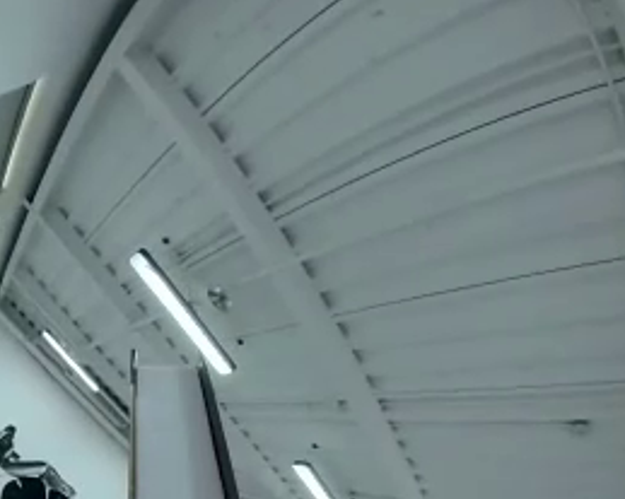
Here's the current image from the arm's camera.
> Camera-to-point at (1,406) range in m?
Roughly 3.5 m.
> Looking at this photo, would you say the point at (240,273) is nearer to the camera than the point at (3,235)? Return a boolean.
True
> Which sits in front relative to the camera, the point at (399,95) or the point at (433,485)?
The point at (399,95).
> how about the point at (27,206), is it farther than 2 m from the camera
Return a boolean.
True
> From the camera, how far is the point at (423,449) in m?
Roughly 2.8 m.
